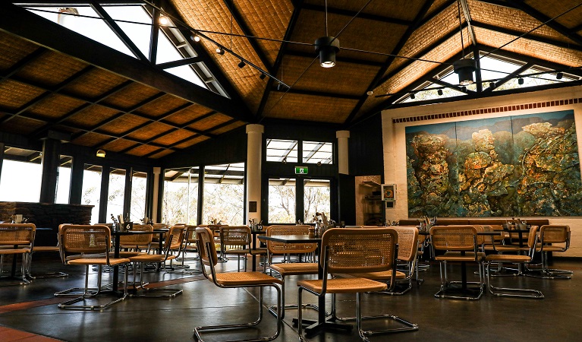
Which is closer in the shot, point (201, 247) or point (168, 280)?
point (201, 247)

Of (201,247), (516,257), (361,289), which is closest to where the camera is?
(361,289)

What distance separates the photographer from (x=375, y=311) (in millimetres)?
3963

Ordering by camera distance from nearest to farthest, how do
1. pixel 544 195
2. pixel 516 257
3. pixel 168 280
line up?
pixel 516 257 → pixel 168 280 → pixel 544 195

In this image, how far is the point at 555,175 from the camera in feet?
34.2

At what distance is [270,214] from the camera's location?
40.1ft

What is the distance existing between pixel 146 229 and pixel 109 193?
6668mm

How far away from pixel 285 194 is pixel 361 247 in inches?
387

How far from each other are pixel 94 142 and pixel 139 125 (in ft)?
5.91

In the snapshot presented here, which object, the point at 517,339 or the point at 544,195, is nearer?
the point at 517,339

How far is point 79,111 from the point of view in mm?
9281

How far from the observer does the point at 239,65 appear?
9242 mm

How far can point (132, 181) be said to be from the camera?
43.6 feet

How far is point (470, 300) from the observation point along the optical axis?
15.2 feet

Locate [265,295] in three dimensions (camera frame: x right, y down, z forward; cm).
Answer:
(-33, 165, 499)

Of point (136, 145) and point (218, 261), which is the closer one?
point (218, 261)

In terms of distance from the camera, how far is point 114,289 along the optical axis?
4.79 metres

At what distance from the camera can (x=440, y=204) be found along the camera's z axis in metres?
11.6

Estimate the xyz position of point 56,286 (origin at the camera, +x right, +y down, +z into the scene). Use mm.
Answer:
(-3389, 1673, 5434)

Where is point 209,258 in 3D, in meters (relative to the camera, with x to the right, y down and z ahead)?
(-0.63, 0.67, 2.89)

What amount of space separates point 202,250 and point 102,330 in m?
1.13

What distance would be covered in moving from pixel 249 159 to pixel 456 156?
645 centimetres

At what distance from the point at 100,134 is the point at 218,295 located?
8.13 metres
